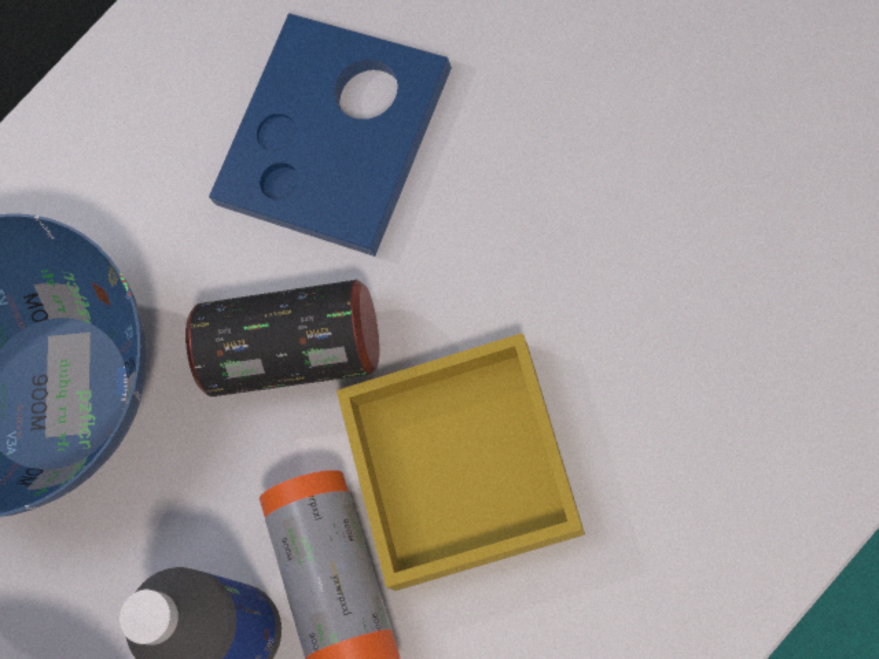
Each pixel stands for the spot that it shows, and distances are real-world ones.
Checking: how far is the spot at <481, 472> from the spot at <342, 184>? 0.232 meters
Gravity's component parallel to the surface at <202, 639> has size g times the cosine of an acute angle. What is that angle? 31 degrees
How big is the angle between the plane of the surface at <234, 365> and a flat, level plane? 41 degrees
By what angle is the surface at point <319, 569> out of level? 4 degrees
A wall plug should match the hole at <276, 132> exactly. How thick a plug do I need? 0.030 meters
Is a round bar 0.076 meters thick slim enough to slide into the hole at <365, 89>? nope
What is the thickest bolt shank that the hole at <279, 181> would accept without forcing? 0.029 meters
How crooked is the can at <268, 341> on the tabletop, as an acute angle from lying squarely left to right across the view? 6 degrees
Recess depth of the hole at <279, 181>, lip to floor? 0.010 meters
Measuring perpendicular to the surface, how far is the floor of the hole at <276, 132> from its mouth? 0.005 meters
